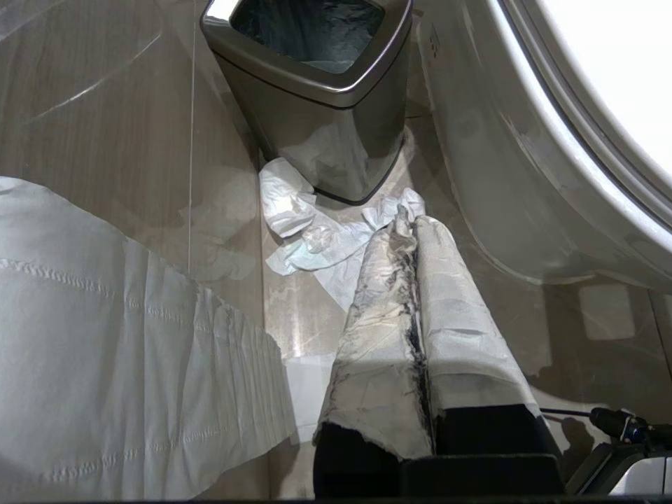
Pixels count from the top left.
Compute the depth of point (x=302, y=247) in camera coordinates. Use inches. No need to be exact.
Approximately 31 in
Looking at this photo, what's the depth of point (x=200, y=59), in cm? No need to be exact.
Approximately 58 cm
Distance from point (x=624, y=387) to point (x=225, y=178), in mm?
Approximately 641 mm
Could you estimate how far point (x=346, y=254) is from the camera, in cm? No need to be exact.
Approximately 76 cm
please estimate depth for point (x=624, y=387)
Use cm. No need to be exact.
Approximately 62 cm
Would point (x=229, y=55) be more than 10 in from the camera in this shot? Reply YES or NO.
YES
